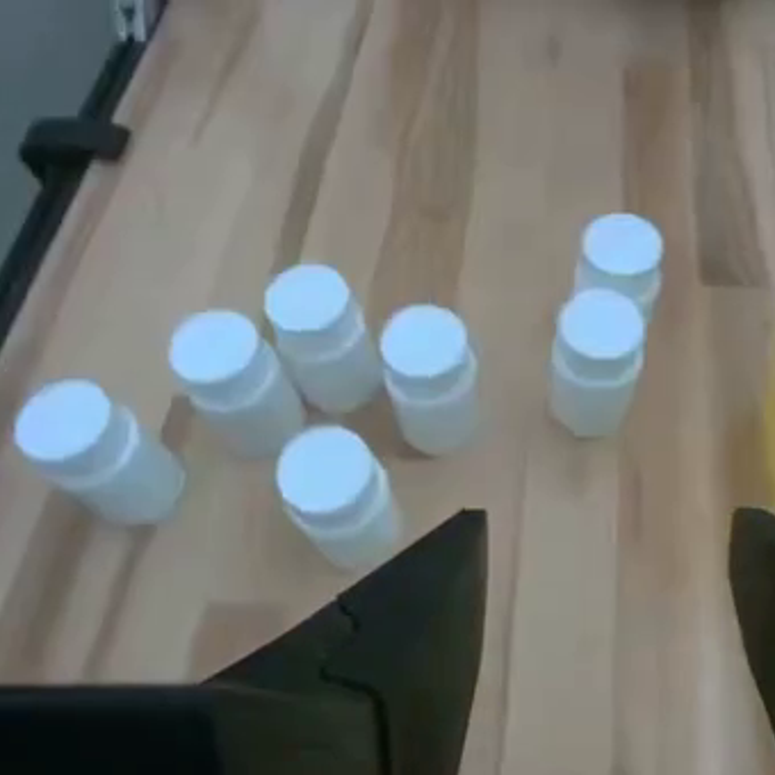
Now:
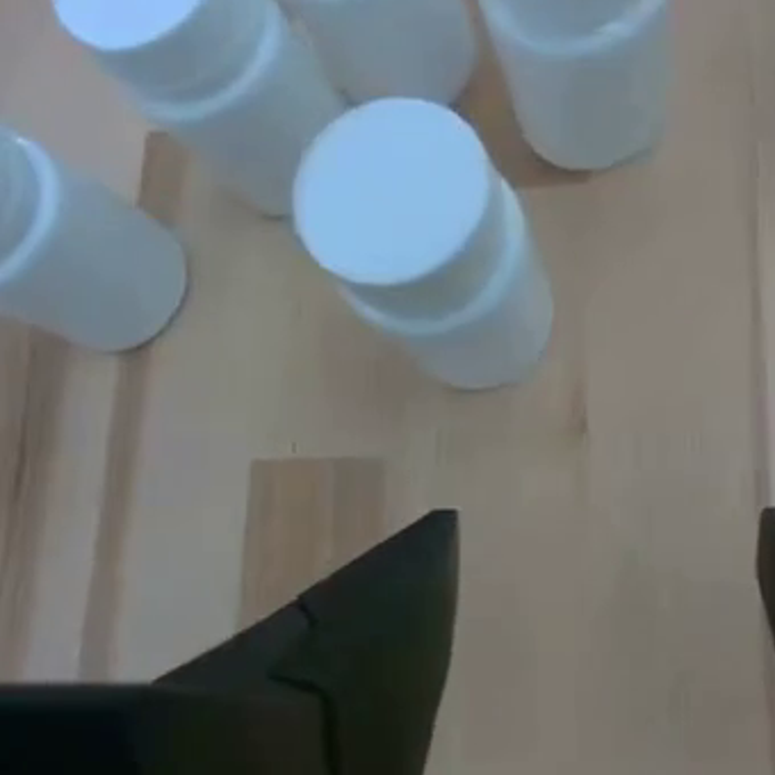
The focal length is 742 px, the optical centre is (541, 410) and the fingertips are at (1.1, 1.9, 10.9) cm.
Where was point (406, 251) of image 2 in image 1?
[328, 498]
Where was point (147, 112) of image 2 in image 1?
[196, 406]
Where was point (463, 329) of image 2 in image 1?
[348, 537]
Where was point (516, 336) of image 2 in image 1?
[376, 542]
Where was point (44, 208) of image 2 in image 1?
[129, 448]
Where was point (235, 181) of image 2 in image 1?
[228, 439]
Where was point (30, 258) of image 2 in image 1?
[116, 473]
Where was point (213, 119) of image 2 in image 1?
[231, 413]
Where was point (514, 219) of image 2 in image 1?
[383, 482]
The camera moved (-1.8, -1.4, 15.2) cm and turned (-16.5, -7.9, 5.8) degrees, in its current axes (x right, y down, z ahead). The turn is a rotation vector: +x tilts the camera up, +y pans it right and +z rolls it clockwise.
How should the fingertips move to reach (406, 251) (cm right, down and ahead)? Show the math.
In image 1: (328, 498)
Lens distortion: small
Corrected for the turn = (328, 498) rotated by (16.5, 7.9, -5.8) degrees = (434, 299)
Parallax in y = 299 − 251 = 48 px
Pixels from centre = 299 − 410 = -111 px
Depth = (focal length × move down − pixels from centre × move ahead) ÷ parallax = (742 × (-1.4) − (-111) × 15.2) ÷ 48 = (-1038.8 − (-1687.2)) ÷ 48 = 648.4 ÷ 48 = 13.5 cm
Right of the camera = (x − centre x) × depth ÷ focal length = (406 − 541) × 13.5 ÷ 742 = -2.5 cm
Down from the camera = (y − centre y) × depth ÷ focal length = (251 − 410) × 13.5 ÷ 742 = -2.9 cm
From the fingertips = (right, down, depth) − fingertips = (-2.5, -2.9, 13.5) − (1.1, 1.9, 10.9) = (-3.6, -4.8, 2.6) cm
Between the fingers? no
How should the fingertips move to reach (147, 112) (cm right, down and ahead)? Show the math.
In image 1: (196, 406)
Lens distortion: small
Corrected for the turn = (196, 406) rotated by (16.5, 7.9, -5.8) degrees = (295, 222)
Parallax in x = 295 − 147 = 148 px
Pixels from centre = 295 − 541 = -246 px
Depth = (focal length × move right − pixels from centre × move ahead) ÷ parallax = (742 × (-1.8) − (-246) × 15.2) ÷ 148 = (-1335.6 − (-3739.2)) ÷ 148 = 2403.6 ÷ 148 = 16.2 cm
Right of the camera = (x − centre x) × depth ÷ focal length = (147 − 541) × 16.2 ÷ 742 = -8.6 cm
Down from the camera = (y − centre y) × depth ÷ focal length = (112 − 410) × 16.2 ÷ 742 = -6.5 cm
From the fingertips = (right, down, depth) − fingertips = (-8.6, -6.5, 16.2) − (1.1, 1.9, 10.9) = (-9.7, -8.4, 5.3) cm
Between the fingers? no
